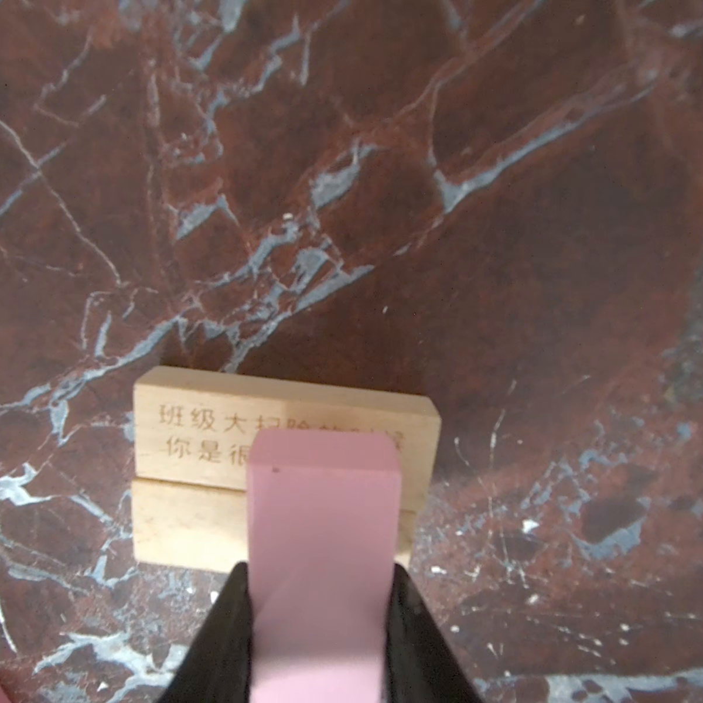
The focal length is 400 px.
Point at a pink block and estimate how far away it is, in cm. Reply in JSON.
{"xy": [325, 479], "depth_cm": 7.4}
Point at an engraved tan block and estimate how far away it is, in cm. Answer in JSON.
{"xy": [204, 413], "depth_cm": 9.7}
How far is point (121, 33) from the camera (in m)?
0.091
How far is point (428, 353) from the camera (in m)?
0.105
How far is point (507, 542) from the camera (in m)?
0.118
